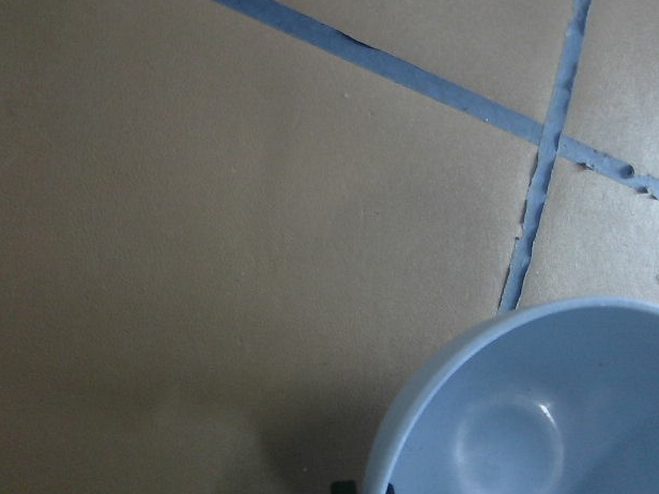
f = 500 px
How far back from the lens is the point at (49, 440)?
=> Looks like 157mm.
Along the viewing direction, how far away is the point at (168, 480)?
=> It's 167mm away.
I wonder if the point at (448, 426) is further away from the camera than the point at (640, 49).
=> no
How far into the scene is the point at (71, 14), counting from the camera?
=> Estimated at 161mm.
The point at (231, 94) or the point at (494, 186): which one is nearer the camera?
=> Going with the point at (231, 94).
